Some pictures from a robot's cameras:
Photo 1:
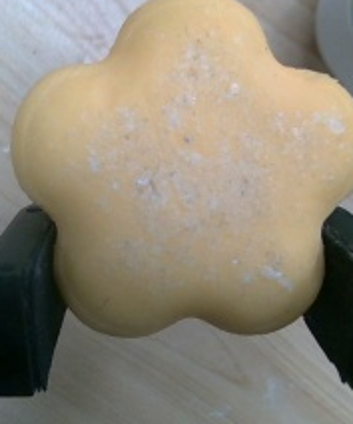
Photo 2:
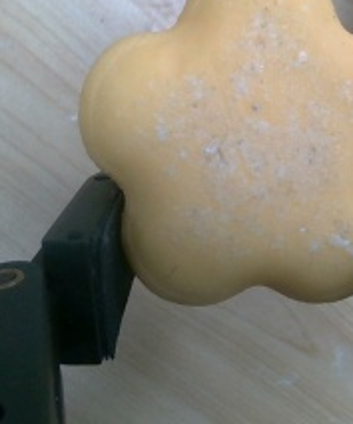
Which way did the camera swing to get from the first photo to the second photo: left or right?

left

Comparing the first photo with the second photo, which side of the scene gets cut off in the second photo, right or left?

right

